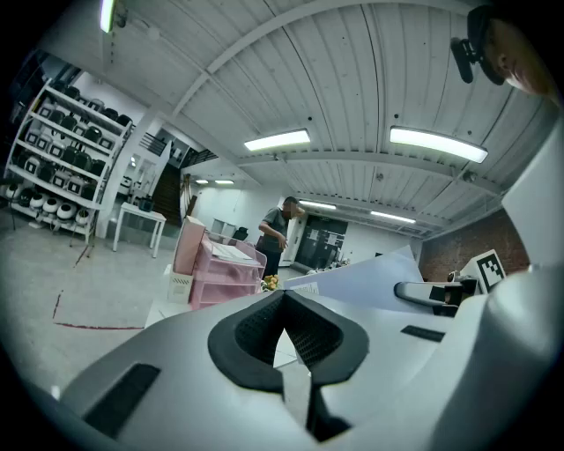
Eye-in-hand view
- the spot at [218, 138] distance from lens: 2748 mm
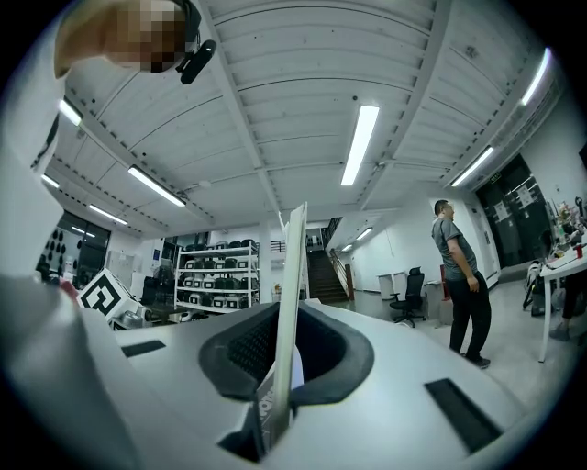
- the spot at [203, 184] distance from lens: 1942 mm
